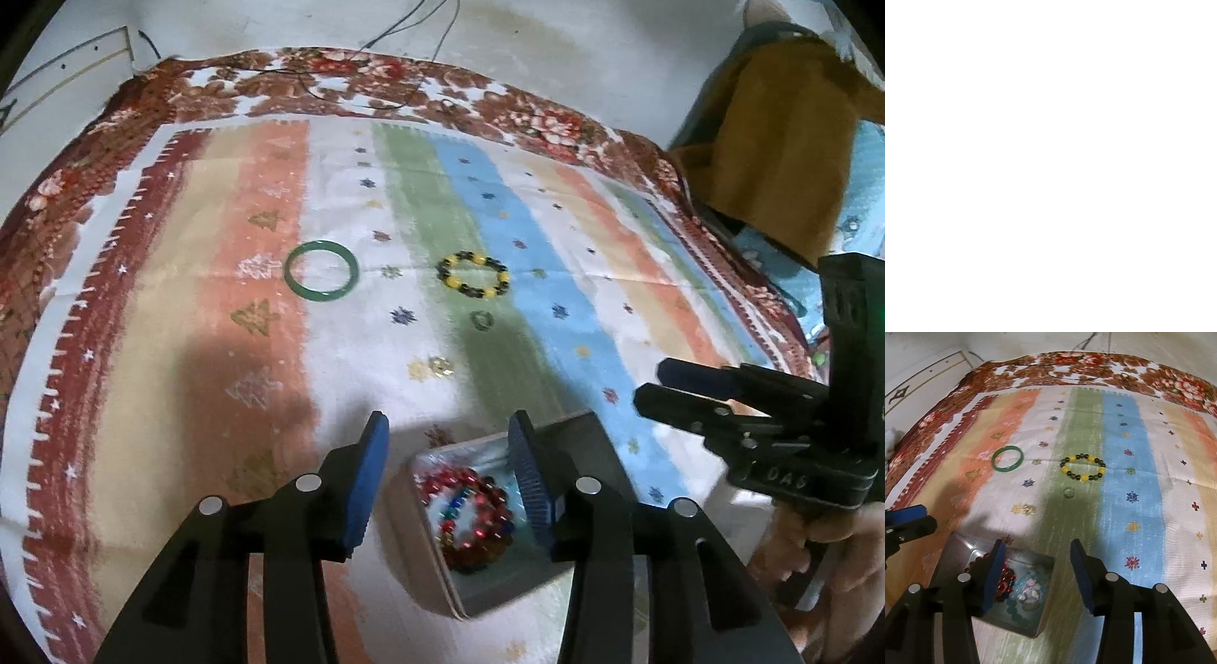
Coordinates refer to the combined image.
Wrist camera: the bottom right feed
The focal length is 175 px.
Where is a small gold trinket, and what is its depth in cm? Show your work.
Position in the image: (1024, 509)
Edges: (1012, 507), (1035, 511)
Size in the image = √((1035 - 1012)² + (511 - 507)²) = 23 px
Real size ≈ 4.1 cm
Distance = focal length · real size / size in the image = 175 · 4.1 / 23 = 31.2 cm
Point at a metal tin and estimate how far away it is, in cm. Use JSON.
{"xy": [954, 554], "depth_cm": 21.2}
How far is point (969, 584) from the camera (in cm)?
7.2
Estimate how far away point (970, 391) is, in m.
0.694
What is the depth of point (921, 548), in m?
0.271
